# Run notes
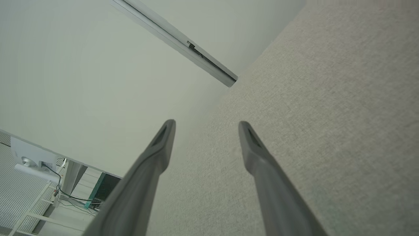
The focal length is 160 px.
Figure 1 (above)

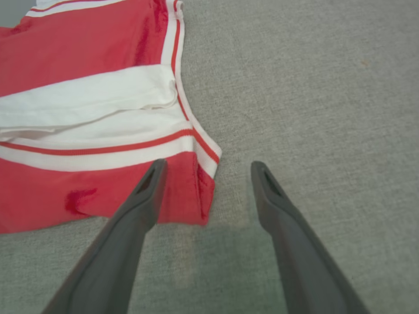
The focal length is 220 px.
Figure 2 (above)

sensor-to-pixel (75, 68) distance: 17.1 centimeters
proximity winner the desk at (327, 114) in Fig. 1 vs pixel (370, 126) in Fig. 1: pixel (370, 126) in Fig. 1
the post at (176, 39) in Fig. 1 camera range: 62.0 centimeters
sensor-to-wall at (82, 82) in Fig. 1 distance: 71.6 centimeters
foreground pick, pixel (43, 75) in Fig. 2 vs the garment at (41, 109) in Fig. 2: the garment at (41, 109) in Fig. 2
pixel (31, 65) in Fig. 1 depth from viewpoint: 66.9 centimeters
